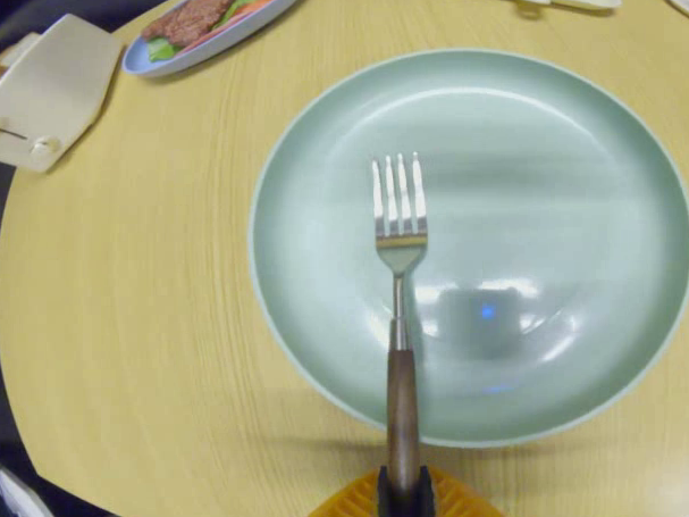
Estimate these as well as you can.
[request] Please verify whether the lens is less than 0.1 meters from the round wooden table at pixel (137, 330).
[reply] no
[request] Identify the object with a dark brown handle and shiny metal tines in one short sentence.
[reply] It is a fork.
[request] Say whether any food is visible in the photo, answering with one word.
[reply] Yes
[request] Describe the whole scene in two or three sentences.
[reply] A fork with a brown handle extends over a large pale green plate on a light wooden table. At the top left, a light blue dish holds what looks like meat and vegetables, next to a white object with a knob. An orange gripper part is visible at the bottom edge, at the end of the fork's handle.
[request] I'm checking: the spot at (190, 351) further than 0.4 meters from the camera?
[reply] no
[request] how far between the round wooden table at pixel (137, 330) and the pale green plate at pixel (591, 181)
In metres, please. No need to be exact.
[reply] roughly 0.29 meters
